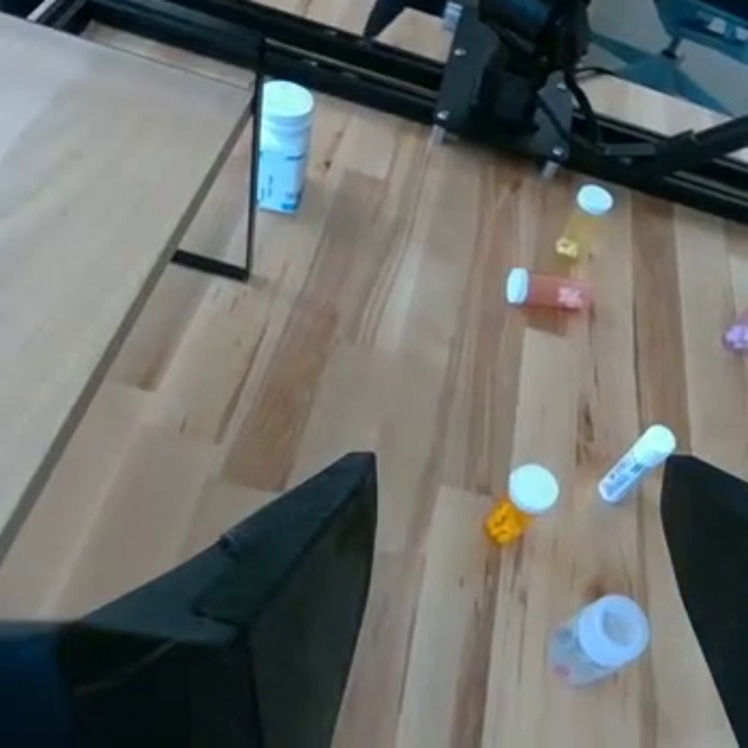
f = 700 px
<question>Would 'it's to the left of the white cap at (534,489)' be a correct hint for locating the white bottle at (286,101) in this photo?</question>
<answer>Yes</answer>
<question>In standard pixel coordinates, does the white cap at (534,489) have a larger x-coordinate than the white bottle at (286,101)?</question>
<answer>Yes</answer>
